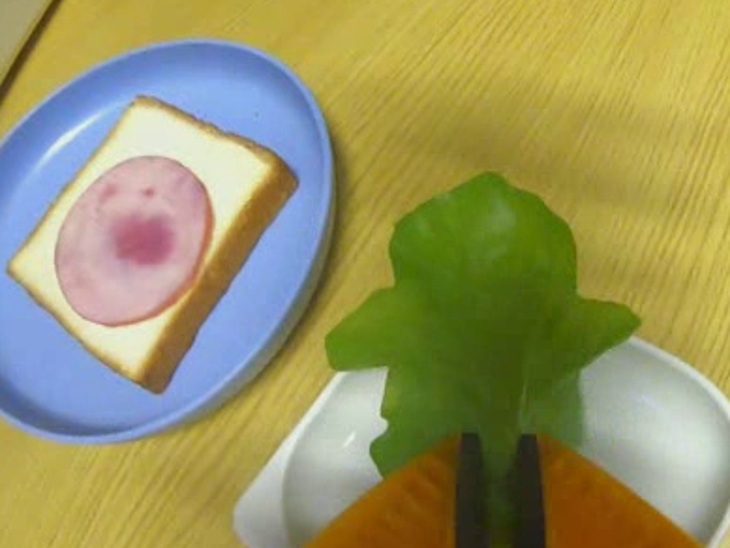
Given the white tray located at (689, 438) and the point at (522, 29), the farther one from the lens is the point at (522, 29).
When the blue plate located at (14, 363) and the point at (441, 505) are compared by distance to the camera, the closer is the point at (441, 505).
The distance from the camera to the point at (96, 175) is 10.4 inches.
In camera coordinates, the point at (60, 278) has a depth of 9.6 inches.
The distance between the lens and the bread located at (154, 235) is 9.4 inches.
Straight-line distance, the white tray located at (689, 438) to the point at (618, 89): 6.9 inches.
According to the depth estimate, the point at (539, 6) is 10.9 inches from the camera.
